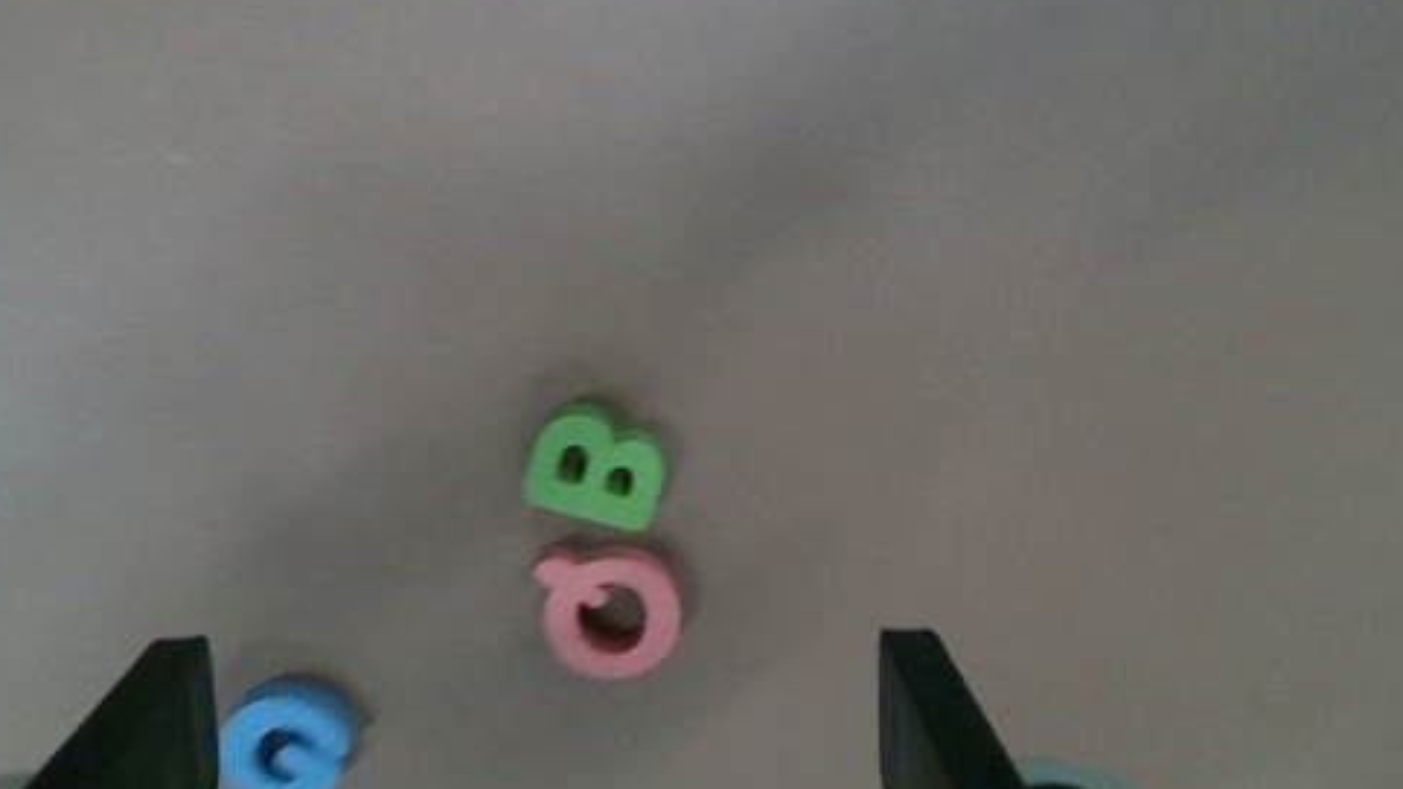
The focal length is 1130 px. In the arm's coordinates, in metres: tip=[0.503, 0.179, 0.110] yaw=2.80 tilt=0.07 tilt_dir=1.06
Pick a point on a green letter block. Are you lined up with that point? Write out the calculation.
Green letter block: at (592, 470)
Where the gripper would land: (575, 419)
Offset right in the picture ~ 0.004 m
Offset up in the picture ~ -0.012 m
Picture right, in the arm's axes = (cos(yaw), sin(yaw)) = (cos(2.80), sin(2.80)) = (-0.942, 0.335)
Picture up, in the arm's axes = (-sin(yaw), cos(yaw)) = (-0.335, -0.942)
Move = offset right * picture right + offset up * picture up = 0.004 * (-0.942, 0.335) + (-0.012) * (-0.335, -0.942) = (0.000, 0.013) m
Target = tip + move = (0.503, 0.179) + (0.000, 0.013) = (0.503, 0.192) m
Distance to move = sqrt(0.000**2 + 0.013**2) = 0.013 m
Lined up (within 0.02 m)? 0.013 < 0.02, so yes
